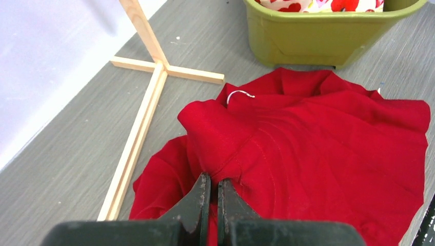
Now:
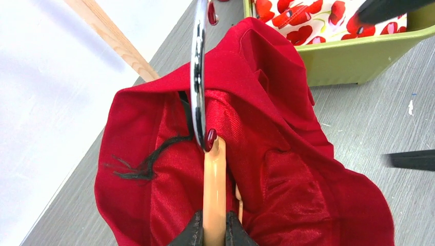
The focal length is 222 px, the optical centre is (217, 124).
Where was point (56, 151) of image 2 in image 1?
[15, 136]
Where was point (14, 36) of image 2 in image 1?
out of view
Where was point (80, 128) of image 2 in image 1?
[49, 113]
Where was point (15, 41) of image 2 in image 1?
out of view
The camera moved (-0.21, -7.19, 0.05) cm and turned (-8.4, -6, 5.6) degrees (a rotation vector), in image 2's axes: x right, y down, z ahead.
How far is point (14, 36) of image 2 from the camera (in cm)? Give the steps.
In image 1: out of view, so can't triangulate
Depth ≈ 36.4 cm
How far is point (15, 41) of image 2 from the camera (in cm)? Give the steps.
In image 1: out of view, so can't triangulate
Depth ≈ 36.7 cm
